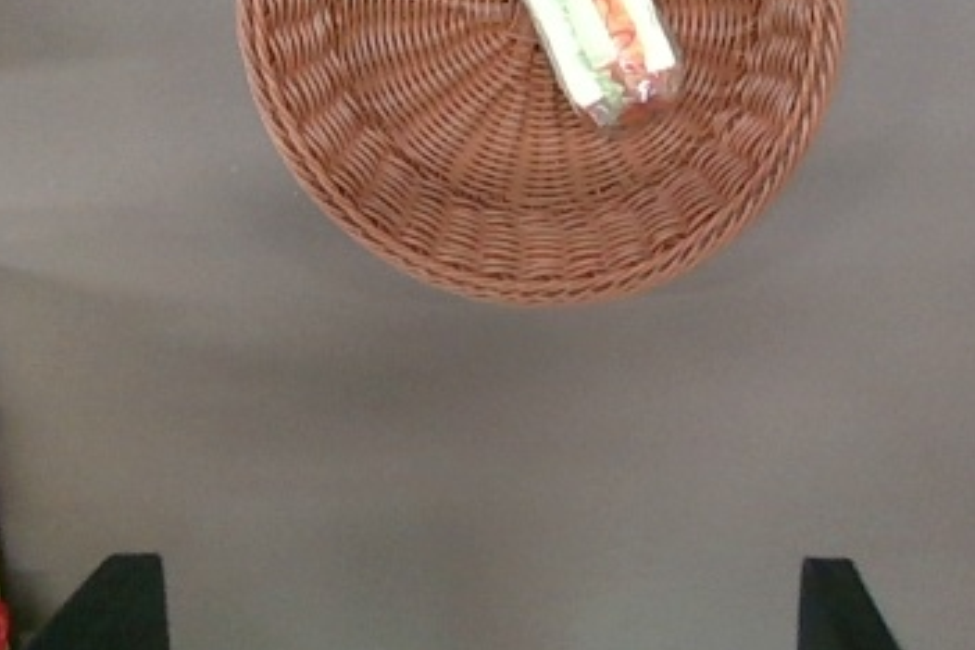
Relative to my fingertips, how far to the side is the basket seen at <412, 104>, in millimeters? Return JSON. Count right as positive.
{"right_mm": -70}

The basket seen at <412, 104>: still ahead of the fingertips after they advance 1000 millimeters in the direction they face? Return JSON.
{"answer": false}

